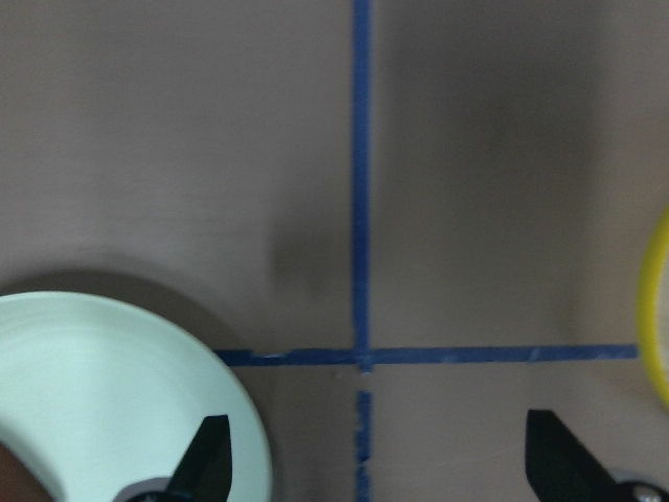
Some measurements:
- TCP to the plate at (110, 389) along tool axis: 0.10 m.
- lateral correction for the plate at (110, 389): Left.
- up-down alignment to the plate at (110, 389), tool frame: Down: 0.03 m.
